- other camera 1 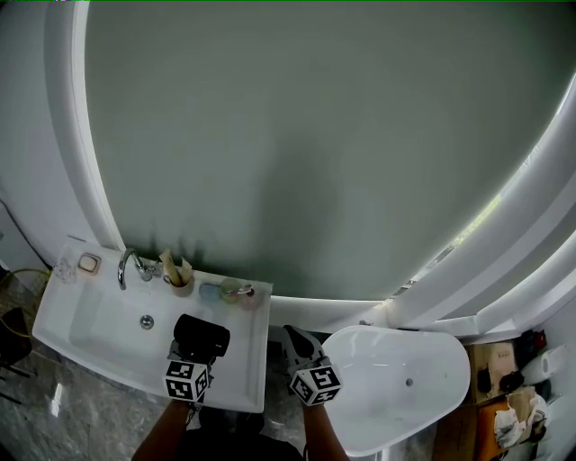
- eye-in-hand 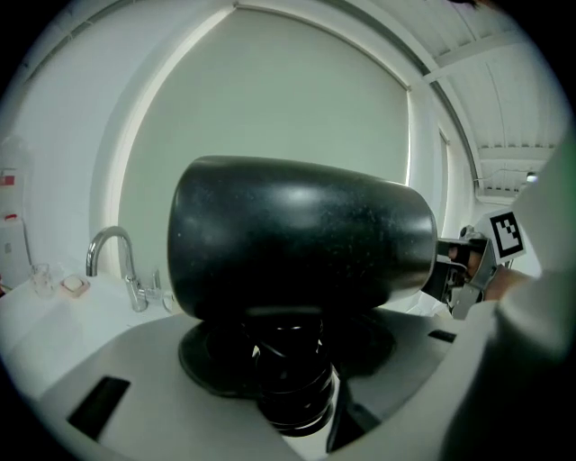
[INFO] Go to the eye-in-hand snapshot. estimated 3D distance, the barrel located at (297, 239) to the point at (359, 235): 3.1cm
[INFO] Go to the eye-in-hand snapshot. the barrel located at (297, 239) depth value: 5.9cm
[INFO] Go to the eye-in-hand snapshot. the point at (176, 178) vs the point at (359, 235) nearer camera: The point at (359, 235)
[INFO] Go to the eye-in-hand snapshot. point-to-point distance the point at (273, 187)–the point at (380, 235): 6.0cm
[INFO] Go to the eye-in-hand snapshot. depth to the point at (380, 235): 6.3cm
